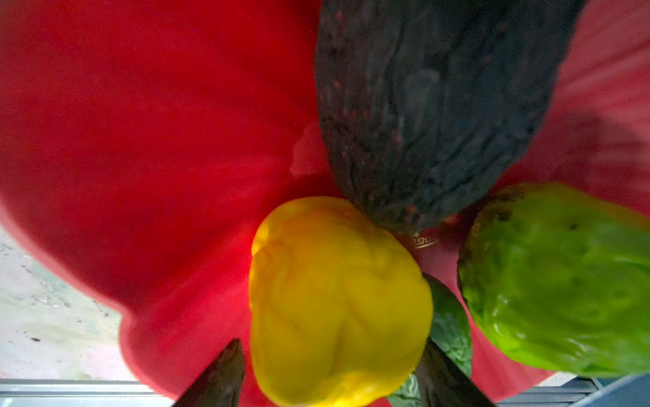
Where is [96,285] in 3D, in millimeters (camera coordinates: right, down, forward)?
(-62, 21, 63)

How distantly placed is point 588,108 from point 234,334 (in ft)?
0.582

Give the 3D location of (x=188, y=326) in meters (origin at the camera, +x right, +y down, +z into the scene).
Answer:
(-0.053, 0.044, 0.090)

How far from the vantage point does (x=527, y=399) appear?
1.052 feet

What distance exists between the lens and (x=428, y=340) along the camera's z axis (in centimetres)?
8.7

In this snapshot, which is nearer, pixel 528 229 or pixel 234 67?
pixel 234 67

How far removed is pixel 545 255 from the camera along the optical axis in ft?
0.269

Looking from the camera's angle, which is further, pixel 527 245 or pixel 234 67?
pixel 527 245

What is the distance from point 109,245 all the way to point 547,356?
14.5 cm

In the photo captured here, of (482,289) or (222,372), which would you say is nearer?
(222,372)

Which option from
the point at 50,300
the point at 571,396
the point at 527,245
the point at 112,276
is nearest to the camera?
the point at 112,276

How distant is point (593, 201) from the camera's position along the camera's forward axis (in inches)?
3.41

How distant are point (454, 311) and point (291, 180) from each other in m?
0.093

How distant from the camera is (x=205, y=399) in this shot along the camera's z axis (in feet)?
0.210

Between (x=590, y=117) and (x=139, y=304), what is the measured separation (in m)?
0.184

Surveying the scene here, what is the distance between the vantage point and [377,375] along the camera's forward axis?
0.224ft

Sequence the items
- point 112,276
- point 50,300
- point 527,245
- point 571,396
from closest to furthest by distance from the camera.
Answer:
point 112,276 → point 527,245 → point 50,300 → point 571,396

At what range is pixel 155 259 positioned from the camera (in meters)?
0.073

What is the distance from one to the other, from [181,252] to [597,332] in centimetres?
13.7

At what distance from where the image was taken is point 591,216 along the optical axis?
81 mm

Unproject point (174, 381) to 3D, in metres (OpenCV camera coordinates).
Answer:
(-0.057, 0.063, 0.087)

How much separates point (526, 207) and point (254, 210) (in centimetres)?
10.7

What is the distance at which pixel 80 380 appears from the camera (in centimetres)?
17.2
